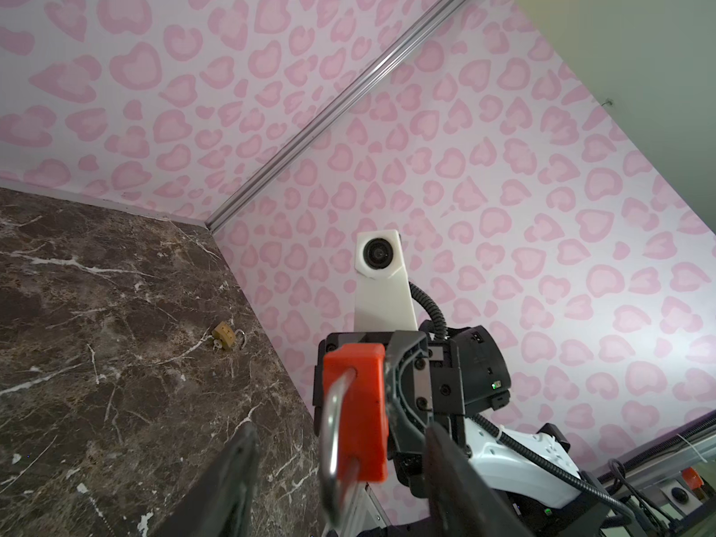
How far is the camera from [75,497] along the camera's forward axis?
0.294 m

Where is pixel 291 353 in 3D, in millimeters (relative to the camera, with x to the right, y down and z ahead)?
(-193, 226, 847)

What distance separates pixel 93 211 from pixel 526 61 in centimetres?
95.4

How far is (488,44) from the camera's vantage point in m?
0.730

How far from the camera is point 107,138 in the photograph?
0.484 meters

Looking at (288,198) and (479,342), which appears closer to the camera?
(479,342)

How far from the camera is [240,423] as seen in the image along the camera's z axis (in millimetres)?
541

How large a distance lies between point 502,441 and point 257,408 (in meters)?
0.458

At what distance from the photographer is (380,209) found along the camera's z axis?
2.616 feet

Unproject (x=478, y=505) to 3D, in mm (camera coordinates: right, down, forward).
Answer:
(25, 46, 64)

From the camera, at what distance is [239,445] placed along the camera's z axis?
0.080 meters

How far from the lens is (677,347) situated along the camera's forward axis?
67.2cm

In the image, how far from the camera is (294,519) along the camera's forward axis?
0.529 metres

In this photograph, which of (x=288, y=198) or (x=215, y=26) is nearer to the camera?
(x=215, y=26)

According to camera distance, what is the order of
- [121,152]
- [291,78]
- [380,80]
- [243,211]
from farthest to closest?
[243,211], [380,80], [291,78], [121,152]

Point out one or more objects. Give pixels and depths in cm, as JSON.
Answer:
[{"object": "silver shackle", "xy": [329, 442], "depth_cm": 8.6}]

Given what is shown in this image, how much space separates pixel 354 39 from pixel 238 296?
62.5 centimetres

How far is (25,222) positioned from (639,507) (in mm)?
1073
